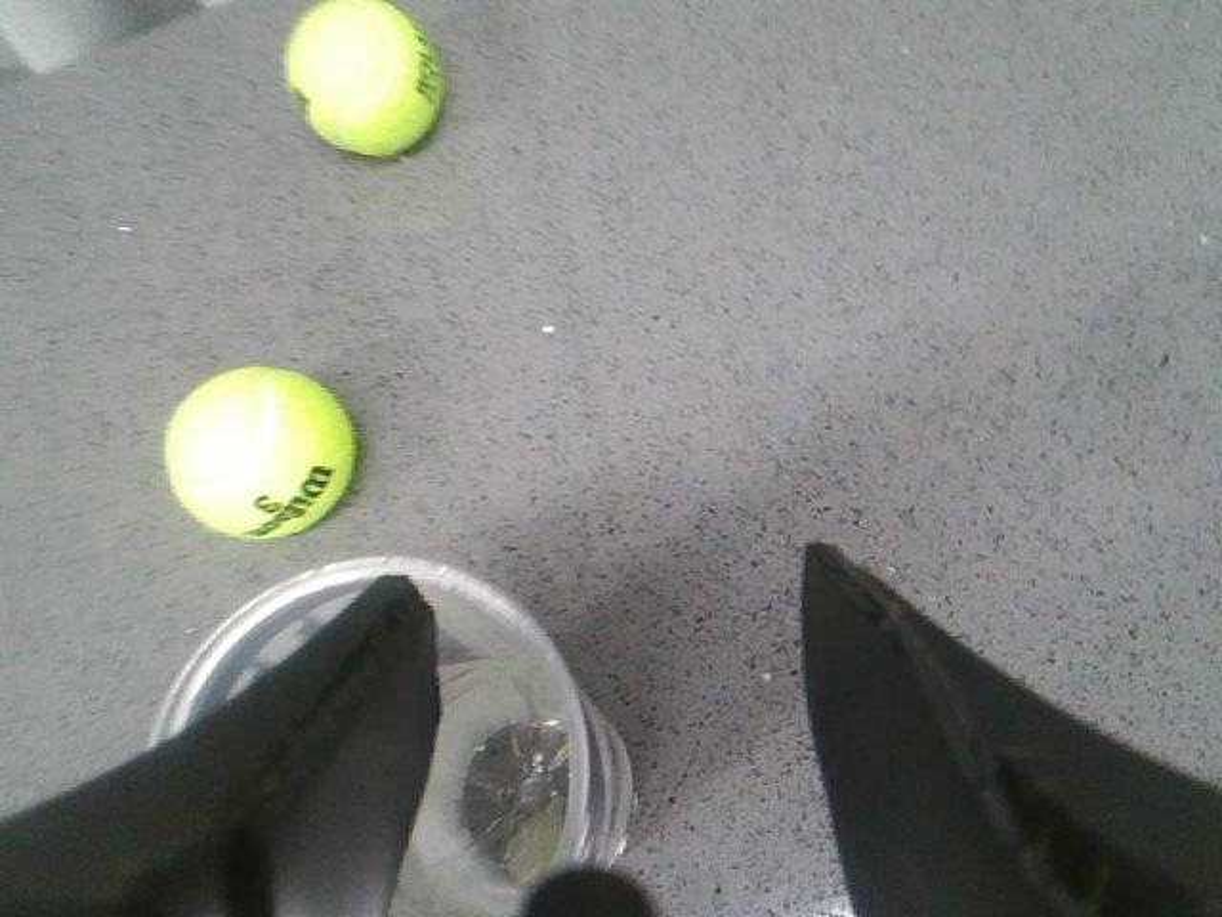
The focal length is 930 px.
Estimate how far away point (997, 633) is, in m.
0.36
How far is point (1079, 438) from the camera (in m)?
0.39
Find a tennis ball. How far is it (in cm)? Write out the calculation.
Location: (260, 444)
Endpoints: (259, 367), (259, 537)
Size in pixels = 537 − 367 = 170 px
Physical size ≈ 6.5 cm
Depth = focal length × physical size ÷ size in pixels = 930 × 6.5 ÷ 170 = 35.6 cm
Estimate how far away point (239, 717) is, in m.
0.08
